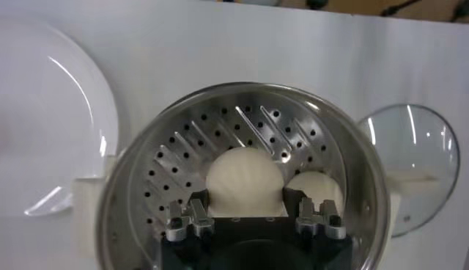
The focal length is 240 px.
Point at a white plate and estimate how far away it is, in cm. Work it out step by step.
Pixel: (59, 127)
Endpoints: (58, 32), (58, 210)
Apparent size = 210 - 32 = 178 px
True size ≈ 28.5 cm
Distance = focal length × true size / apparent size = 240 × 28.5 / 178 = 38.4 cm
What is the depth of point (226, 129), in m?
0.290
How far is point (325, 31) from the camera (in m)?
0.429
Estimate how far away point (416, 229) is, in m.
0.532
